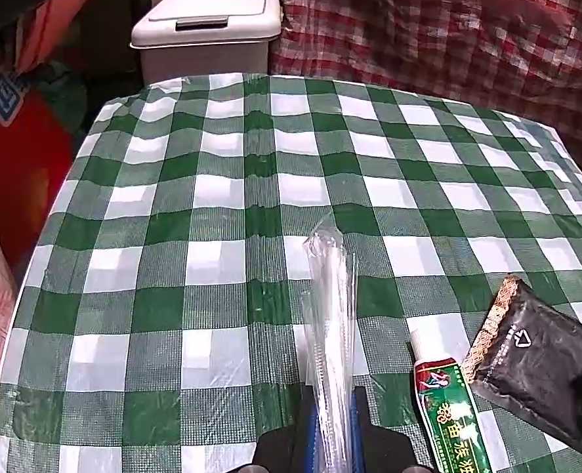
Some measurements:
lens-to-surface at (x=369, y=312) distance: 20.0 centimetres
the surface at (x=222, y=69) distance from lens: 48.4 centimetres
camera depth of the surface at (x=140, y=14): 59.5 centimetres
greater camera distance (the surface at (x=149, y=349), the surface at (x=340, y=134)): the surface at (x=340, y=134)
